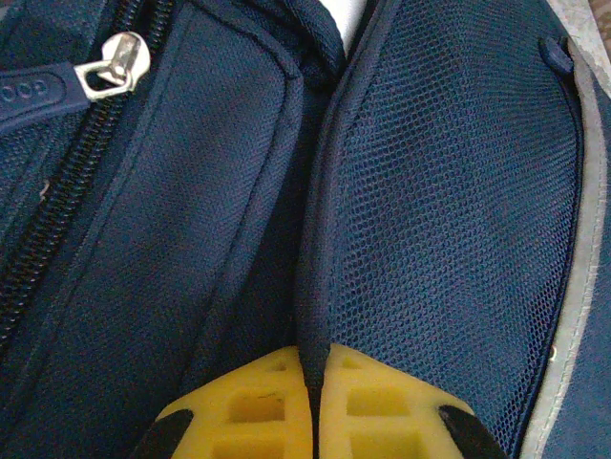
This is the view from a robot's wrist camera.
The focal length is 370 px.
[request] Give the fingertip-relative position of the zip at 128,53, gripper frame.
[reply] The gripper-frame move from the fingertips to the zip at 128,53 is 4.5 centimeters left, 7.1 centimeters up and 2.9 centimeters forward.
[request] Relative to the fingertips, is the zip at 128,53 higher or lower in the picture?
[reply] The zip at 128,53 is higher in the picture.
